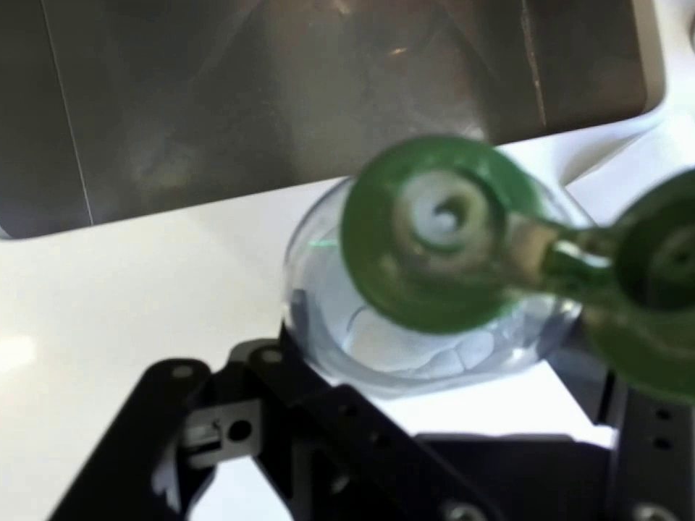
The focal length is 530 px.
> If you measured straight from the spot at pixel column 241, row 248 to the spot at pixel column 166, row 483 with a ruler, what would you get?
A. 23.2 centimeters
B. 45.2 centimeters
A
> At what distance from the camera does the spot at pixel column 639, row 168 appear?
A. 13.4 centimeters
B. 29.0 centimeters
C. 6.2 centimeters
B
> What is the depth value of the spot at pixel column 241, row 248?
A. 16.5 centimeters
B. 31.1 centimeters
B
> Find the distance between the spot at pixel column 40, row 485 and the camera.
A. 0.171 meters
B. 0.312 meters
B
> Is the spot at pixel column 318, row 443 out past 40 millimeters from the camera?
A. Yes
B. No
A
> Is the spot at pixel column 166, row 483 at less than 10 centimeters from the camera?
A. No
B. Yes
B
